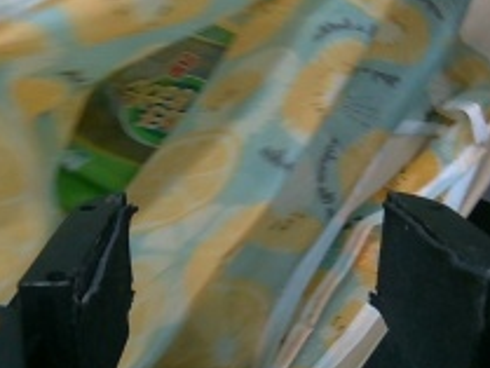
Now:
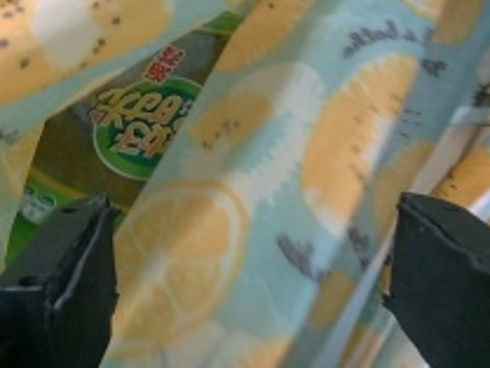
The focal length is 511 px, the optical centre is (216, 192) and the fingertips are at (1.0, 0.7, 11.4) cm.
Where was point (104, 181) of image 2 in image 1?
[128, 146]
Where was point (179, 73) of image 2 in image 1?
[192, 73]
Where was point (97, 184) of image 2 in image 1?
[123, 147]
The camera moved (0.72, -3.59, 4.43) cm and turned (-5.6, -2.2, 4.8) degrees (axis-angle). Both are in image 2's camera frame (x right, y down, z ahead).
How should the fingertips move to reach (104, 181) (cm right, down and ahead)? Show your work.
In image 1: (128, 146)
Lens distortion: small
Corrected for the turn = (128, 146) rotated by (5.6, 2.2, -4.8) degrees = (141, 102)
Shift in y = 102 − 181 = -79 px
Pixels from centre = 102 − 192 = -90 px
Depth = (focal length × move down − pixels from centre × move ahead) / shift = (511 × (-3.59) − (-90) × 4.43) / (-79) = (-1834.49 − (-398.7)) / (-79) = -1435.79 / (-79) = 18.2 cm
Right of the camera = (x − centre x) × depth / focal length = (104 − 216) × 18.2 / 511 = -4.0 cm
Down from the camera = (y − centre y) × depth / focal length = (181 − 192) × 18.2 / 511 = -0.4 cm
From the fingertips = (right, down, depth) − fingertips = (-4.0, -0.4, 18.2) − (1.0, 0.7, 11.4) = (-5.0, -1.1, 6.8) cm
Between the fingers? no
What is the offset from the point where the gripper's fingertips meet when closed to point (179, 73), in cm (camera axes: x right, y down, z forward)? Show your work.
In image 1: (192, 73)
Lens distortion: small
Corrected for the turn = (192, 73) rotated by (5.6, 2.2, -4.8) degrees = (199, 21)
Shift in y = 21 − 73 = -52 px
Pixels from centre = 21 − 192 = -171 px
Depth = (focal length × move down − pixels from centre × move ahead) / shift = (511 × (-3.59) − (-171) × 4.43) / (-52) = (-1834.49 − (-757.53)) / (-52) = -1076.96 / (-52) = 20.7 cm
Right of the camera = (x − centre x) × depth / focal length = (179 − 216) × 20.7 / 511 = -1.5 cm
Down from the camera = (y − centre y) × depth / focal length = (73 − 192) × 20.7 / 511 = -4.8 cm
From the fingertips = (right, down, depth) − fingertips = (-1.5, -4.8, 20.7) − (1.0, 0.7, 11.4) = (-2.5, -5.5, 9.3) cm
Between the fingers? no
